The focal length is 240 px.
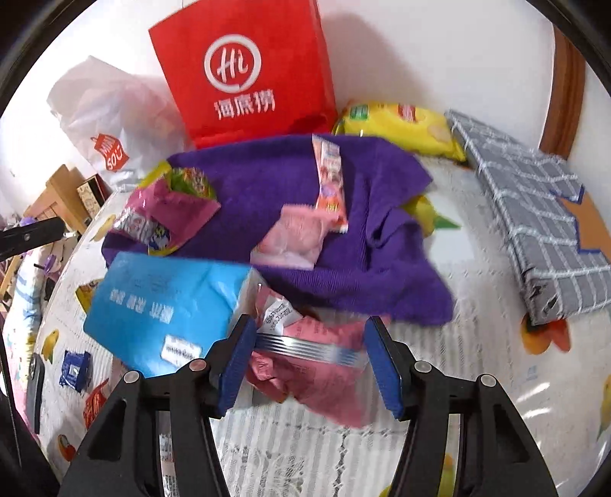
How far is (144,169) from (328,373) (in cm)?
43.6

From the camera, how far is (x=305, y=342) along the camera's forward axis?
4.26 inches

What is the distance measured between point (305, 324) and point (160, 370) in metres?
0.087

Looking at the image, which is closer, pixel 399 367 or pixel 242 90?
pixel 399 367

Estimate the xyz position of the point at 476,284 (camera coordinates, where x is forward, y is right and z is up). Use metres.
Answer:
(0.159, 0.137, -0.020)

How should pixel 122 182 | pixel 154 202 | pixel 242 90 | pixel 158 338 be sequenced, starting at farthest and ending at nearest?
1. pixel 122 182
2. pixel 242 90
3. pixel 154 202
4. pixel 158 338

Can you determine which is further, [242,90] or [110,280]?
[242,90]

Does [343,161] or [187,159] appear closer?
[343,161]

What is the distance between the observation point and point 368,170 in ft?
0.789

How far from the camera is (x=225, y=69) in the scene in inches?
8.33

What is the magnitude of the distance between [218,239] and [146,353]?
142 millimetres

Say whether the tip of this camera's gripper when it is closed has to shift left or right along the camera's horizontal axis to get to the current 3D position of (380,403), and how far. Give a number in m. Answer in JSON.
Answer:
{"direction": "right", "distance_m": 0.044}

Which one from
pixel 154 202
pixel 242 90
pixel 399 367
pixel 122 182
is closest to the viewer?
pixel 399 367

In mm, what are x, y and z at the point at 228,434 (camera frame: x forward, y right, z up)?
(123, -56, -120)

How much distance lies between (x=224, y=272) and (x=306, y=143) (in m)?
0.214

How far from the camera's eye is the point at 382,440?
110 mm

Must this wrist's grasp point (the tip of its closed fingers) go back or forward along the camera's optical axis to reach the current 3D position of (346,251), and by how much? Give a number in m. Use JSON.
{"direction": "forward", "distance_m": 0.060}

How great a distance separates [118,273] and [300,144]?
0.822ft

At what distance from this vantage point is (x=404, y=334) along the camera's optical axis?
5.94 inches

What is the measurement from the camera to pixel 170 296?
124 mm

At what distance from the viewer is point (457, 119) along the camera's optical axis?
0.234 m

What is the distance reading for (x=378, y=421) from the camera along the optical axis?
0.390 feet

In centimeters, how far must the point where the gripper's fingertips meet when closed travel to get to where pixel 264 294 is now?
3.2

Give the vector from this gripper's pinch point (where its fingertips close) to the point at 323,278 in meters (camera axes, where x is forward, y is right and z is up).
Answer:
(0.017, 0.007, 0.025)

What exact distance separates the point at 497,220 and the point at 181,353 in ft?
0.975

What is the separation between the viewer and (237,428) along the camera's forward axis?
125 mm

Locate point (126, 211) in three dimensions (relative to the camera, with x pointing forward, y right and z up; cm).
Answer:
(19.0, -19.6, 5.1)
